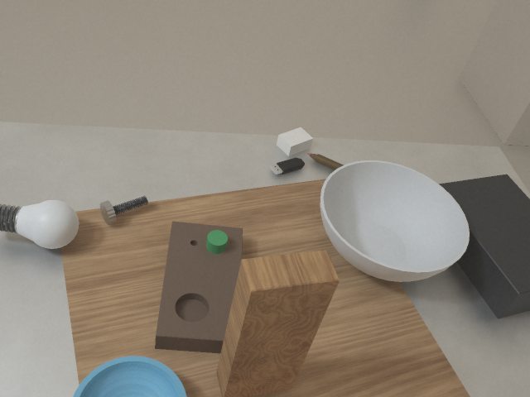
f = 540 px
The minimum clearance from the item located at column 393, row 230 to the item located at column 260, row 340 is 4.1 inches.
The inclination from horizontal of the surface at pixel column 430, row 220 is 56 degrees.
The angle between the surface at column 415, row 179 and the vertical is 14 degrees.
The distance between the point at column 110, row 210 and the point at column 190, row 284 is 4.6 inches.
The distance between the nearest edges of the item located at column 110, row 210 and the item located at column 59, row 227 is 1.1 inches.
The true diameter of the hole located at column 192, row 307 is 1.2 inches.
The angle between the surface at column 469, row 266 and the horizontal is 90 degrees.
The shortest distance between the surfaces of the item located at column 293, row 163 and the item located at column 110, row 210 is 6.3 inches.
